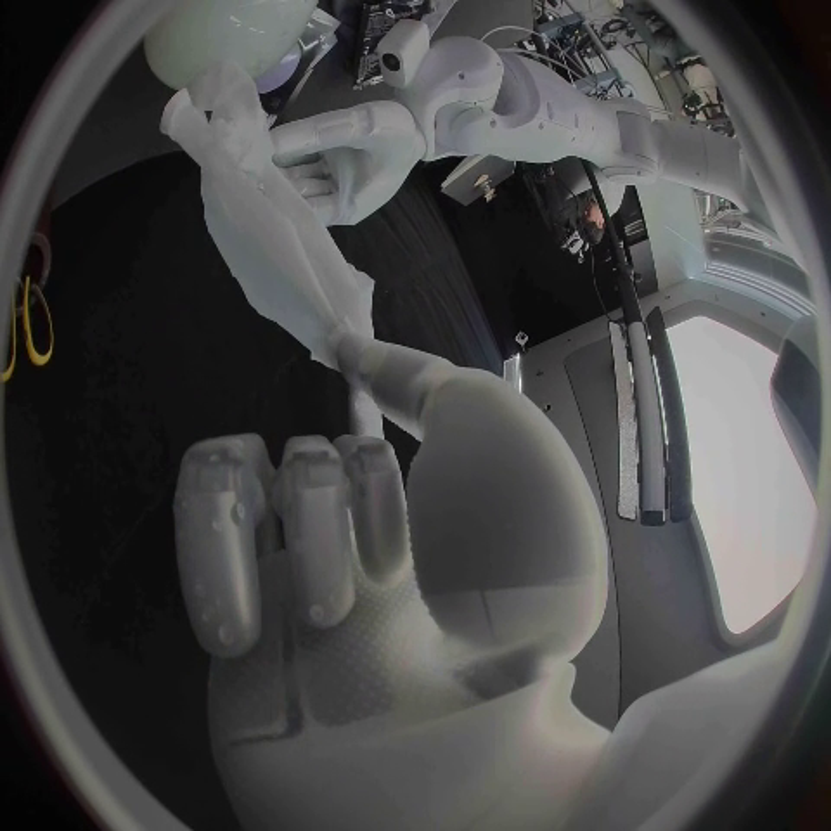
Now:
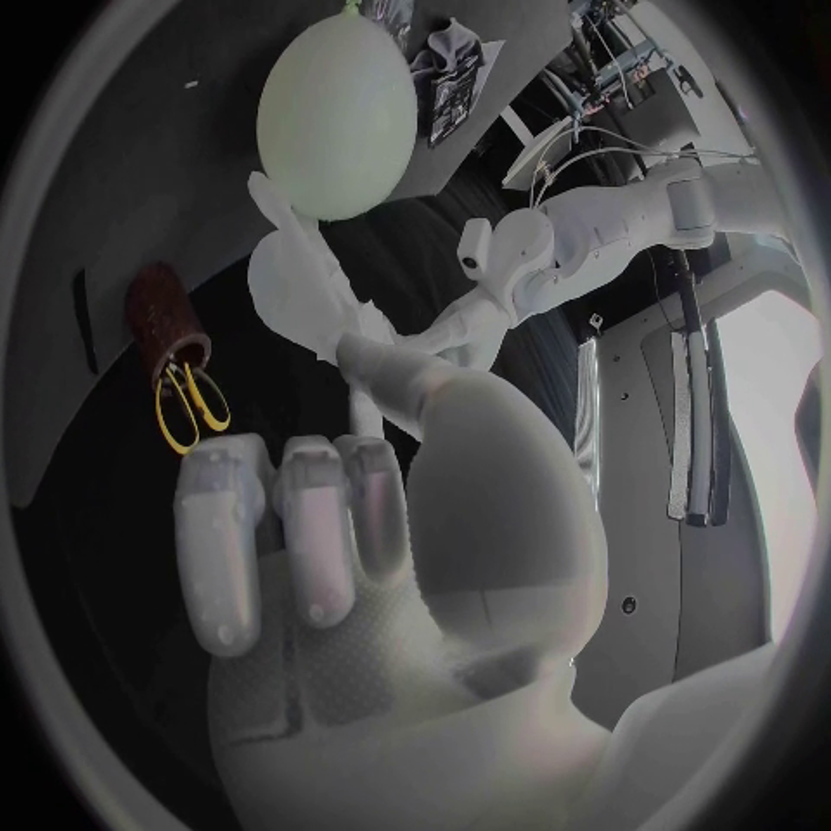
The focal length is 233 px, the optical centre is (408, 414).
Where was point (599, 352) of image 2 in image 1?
[523, 367]
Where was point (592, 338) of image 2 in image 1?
[517, 354]
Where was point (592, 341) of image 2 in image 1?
[517, 357]
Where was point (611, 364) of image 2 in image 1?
[535, 378]
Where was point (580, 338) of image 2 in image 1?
[505, 353]
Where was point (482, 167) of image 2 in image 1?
[425, 175]
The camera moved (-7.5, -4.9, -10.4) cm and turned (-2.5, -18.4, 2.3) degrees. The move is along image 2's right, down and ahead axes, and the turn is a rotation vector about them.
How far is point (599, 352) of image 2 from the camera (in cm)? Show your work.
Match in image 1: (523, 367)
Lens distortion: too large to triangulate
Depth ≈ 210.1 cm
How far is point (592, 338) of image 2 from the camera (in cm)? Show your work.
Match in image 1: (517, 354)
Lens distortion: too large to triangulate
Depth ≈ 231.7 cm
